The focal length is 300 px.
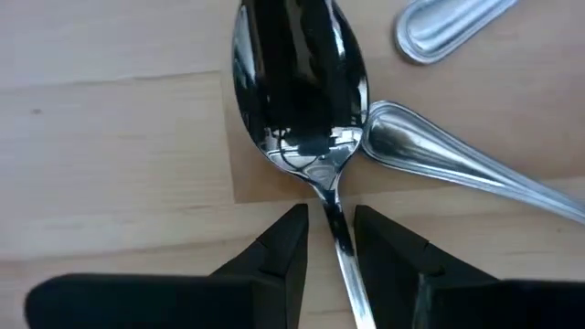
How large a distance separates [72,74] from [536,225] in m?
0.166

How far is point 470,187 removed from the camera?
0.332 feet

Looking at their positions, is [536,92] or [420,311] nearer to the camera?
[420,311]

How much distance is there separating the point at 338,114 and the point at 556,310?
6.4 cm

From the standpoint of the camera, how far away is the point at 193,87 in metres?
0.096

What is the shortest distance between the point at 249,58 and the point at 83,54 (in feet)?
0.183

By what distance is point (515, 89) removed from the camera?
0.096 meters

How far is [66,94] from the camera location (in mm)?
96

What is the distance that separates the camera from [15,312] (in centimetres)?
11.0

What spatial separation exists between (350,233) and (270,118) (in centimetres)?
5.0

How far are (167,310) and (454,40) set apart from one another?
4.09 inches

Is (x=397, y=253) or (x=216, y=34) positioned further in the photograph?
(x=216, y=34)

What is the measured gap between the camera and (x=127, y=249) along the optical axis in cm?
10.5

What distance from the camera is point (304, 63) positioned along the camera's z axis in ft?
0.275

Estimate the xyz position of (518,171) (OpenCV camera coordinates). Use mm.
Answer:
(76, 1, 100)

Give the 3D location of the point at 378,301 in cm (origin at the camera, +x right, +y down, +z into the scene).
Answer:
(2.3, 3.6, 8.0)

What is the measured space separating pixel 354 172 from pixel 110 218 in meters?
0.087

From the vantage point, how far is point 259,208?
103mm

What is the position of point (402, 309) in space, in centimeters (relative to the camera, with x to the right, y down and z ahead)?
(2.4, 3.2, 6.6)

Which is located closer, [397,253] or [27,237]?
[397,253]

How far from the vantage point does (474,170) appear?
99mm
